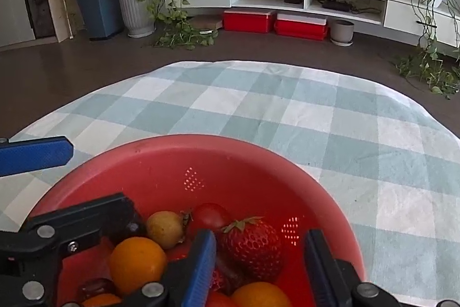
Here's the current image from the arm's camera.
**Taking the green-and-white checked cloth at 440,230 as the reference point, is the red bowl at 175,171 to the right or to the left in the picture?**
left

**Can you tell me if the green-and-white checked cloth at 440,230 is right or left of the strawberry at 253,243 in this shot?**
right

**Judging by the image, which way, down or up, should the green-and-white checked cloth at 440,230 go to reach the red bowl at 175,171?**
up

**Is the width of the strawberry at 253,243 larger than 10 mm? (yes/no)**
yes

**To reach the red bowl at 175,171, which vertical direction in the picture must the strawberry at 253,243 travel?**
up

